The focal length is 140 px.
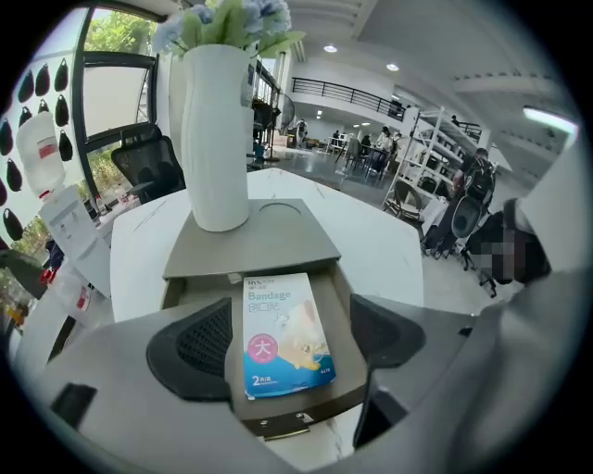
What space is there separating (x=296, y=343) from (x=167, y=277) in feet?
0.55

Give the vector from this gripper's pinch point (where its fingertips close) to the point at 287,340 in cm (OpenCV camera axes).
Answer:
(-1.5, 6.0, 1.8)

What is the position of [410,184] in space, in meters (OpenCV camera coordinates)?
(1.932, -0.816, 1.863)

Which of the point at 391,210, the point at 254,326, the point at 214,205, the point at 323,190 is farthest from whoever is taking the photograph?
the point at 391,210

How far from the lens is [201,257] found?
0.527 feet

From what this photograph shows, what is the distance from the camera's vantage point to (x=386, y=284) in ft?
0.73

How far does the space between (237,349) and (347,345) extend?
4.87 inches

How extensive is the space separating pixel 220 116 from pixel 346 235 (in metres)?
0.33

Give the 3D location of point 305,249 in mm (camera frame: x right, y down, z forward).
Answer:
(16, 23, 202)

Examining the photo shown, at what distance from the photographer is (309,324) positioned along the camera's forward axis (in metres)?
0.14

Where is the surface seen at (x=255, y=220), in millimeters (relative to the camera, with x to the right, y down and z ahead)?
(-69, -23, 239)

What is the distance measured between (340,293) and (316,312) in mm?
47

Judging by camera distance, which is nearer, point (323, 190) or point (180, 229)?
point (180, 229)

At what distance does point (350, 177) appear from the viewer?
2989mm

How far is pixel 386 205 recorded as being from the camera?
234.2cm

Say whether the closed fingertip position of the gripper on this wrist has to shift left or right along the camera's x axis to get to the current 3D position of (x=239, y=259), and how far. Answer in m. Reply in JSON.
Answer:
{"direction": "left", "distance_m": 0.078}

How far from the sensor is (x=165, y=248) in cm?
21.2

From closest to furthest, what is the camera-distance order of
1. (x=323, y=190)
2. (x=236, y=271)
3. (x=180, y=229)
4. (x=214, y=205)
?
(x=236, y=271) < (x=214, y=205) < (x=180, y=229) < (x=323, y=190)

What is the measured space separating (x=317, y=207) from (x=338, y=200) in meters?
0.12

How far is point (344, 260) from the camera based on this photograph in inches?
10.24

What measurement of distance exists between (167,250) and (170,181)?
3.576ft

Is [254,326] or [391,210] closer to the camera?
[254,326]

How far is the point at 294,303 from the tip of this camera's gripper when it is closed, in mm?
60

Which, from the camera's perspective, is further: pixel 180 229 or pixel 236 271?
pixel 180 229

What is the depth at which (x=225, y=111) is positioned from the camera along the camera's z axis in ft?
0.40

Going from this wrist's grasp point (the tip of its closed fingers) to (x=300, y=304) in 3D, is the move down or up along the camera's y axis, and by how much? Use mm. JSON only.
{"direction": "down", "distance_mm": 33}

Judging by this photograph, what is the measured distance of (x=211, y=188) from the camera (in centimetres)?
16.6
